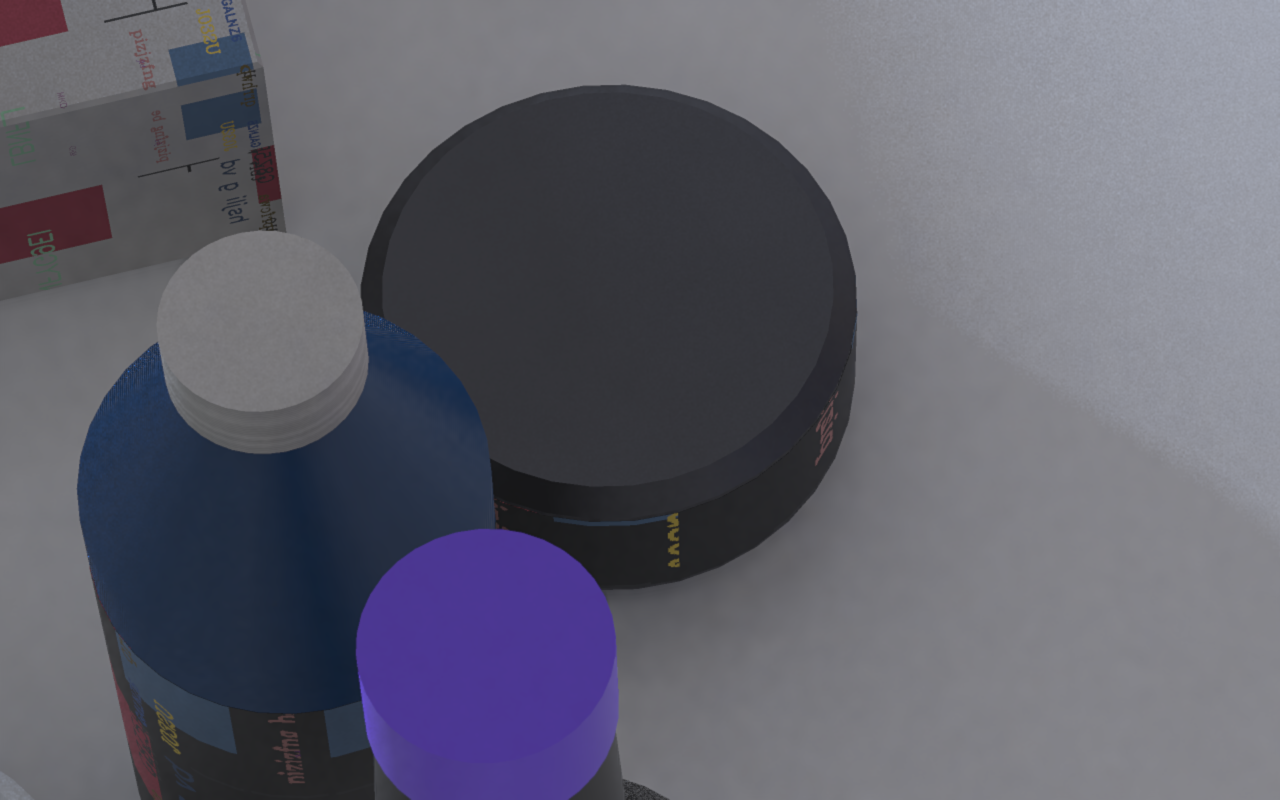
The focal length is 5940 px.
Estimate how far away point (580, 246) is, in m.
1.015
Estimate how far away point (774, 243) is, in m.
1.015
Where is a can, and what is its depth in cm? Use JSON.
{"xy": [630, 321], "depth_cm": 100.8}
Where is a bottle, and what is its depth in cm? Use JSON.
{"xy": [265, 517], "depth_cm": 87.6}
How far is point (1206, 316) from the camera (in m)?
1.047
